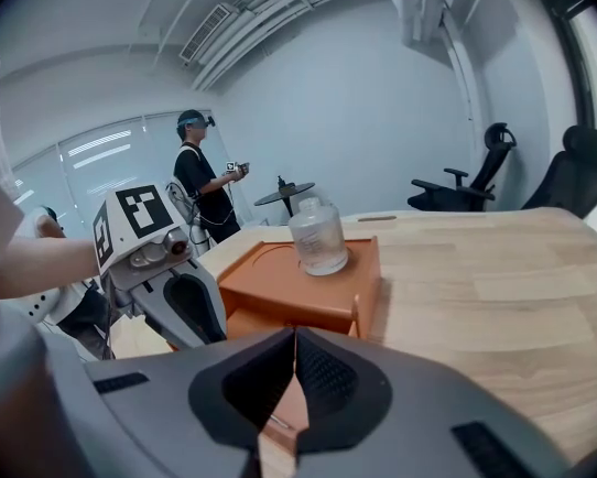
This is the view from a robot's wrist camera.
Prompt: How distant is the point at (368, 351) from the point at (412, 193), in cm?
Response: roughly 210 cm

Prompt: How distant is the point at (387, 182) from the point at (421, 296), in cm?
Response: roughly 191 cm

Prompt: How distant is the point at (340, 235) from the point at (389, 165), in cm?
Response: roughly 192 cm

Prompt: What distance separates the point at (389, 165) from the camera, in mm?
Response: It's roughly 1658 mm from the lens.

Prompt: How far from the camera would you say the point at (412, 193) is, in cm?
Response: Maybe 166 cm.

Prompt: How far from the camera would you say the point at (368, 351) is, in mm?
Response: Its depth is about 78 mm.

